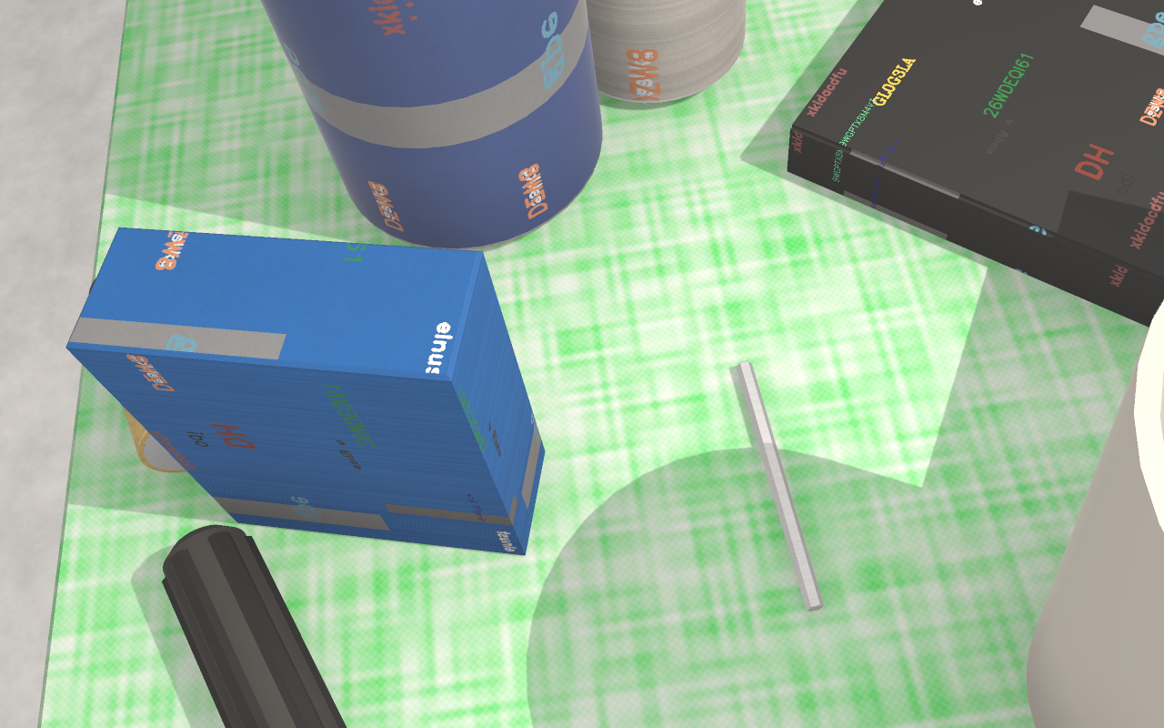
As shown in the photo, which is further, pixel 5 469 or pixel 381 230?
pixel 5 469

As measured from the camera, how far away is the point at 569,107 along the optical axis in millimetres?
274

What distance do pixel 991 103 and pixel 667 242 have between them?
8.9cm

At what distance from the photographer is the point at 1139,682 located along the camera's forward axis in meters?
0.155

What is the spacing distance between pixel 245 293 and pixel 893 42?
0.620ft

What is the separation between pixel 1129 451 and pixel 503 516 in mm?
129

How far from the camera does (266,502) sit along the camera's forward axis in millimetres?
250

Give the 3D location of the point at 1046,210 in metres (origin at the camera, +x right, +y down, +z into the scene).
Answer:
(0.110, -0.036, 0.266)

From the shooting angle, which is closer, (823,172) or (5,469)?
(823,172)

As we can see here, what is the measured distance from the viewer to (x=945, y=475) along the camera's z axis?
0.254 m

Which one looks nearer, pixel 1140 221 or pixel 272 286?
pixel 272 286

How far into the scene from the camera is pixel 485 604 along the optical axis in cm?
25.0

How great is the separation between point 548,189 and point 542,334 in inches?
1.47

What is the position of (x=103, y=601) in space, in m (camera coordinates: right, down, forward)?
(-0.111, 0.055, 0.260)

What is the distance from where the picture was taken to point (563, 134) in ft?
0.911

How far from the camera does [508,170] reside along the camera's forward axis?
0.273 meters

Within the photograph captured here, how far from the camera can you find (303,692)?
8.90 inches
